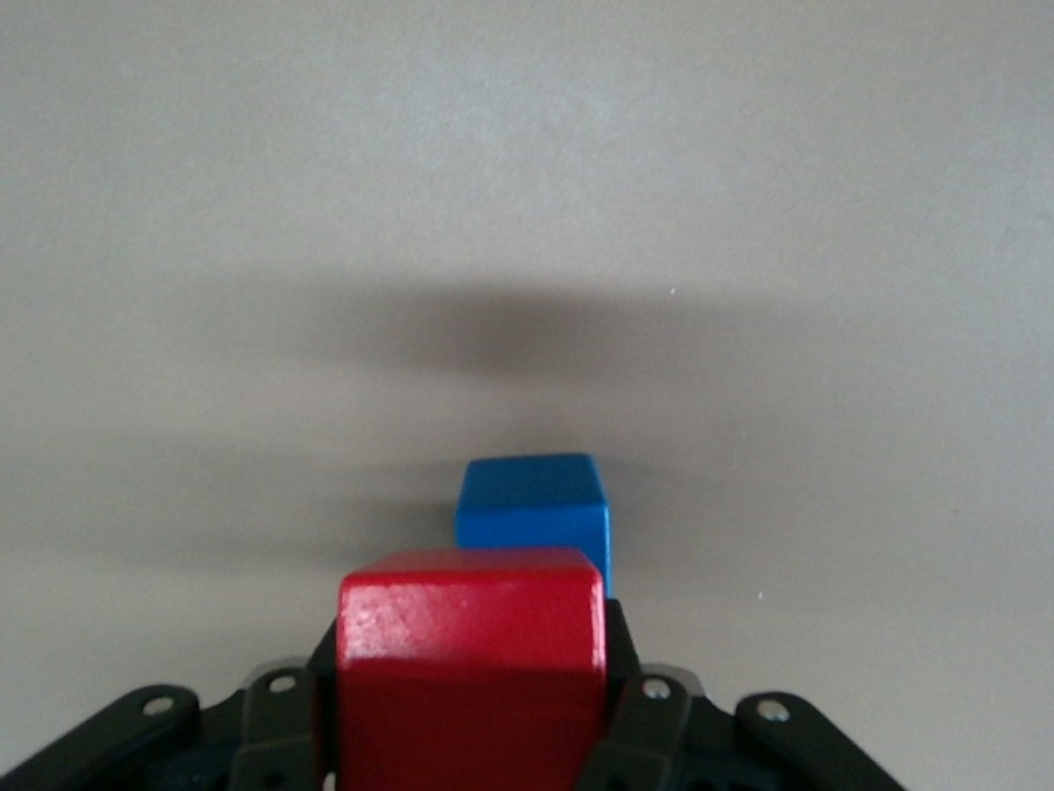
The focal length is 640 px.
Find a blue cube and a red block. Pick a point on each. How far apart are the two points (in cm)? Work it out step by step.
Blue cube: at (531, 510), depth ≈ 20.4 cm
Red block: at (470, 661), depth ≈ 12.0 cm
Gap in the image plane ≈ 1.8 cm
Depth gap = 20.4 - 12.0 = 8.4 cm
Total distance = √(gap in the image plane² + depth gap²) = √(1.8² + 8.4²) = 8.6 cm
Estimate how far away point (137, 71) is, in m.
0.210
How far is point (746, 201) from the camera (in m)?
0.224
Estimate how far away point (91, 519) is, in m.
0.252
